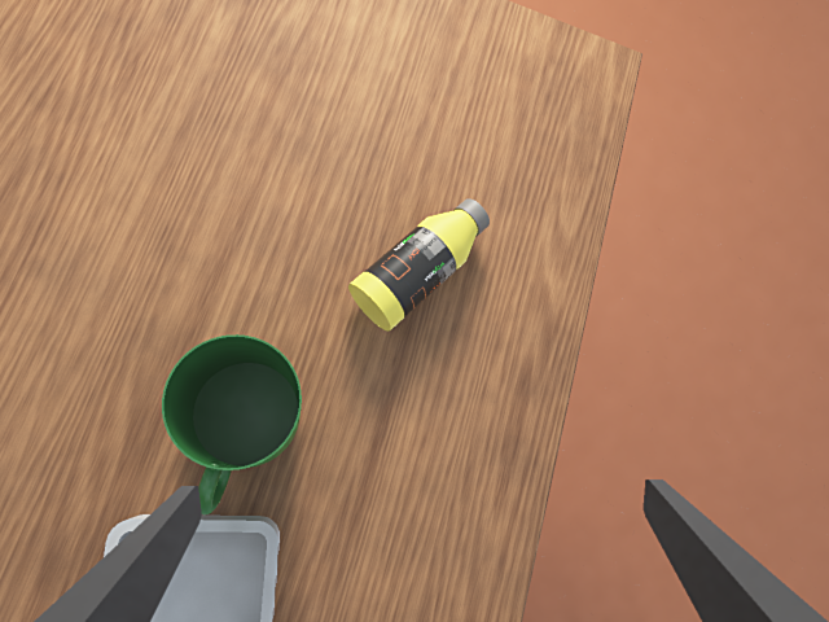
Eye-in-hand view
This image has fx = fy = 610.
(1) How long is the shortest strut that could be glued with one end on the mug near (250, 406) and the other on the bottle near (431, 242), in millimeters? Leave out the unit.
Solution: 82
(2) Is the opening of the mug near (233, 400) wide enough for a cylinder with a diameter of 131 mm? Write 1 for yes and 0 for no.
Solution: 0
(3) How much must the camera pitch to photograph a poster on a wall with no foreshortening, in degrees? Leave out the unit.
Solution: 73
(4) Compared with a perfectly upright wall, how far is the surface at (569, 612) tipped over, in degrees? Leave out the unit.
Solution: 90
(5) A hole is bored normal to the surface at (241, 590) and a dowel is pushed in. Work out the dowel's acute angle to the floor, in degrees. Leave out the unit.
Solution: 90
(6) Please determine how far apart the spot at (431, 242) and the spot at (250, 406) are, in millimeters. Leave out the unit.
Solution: 189
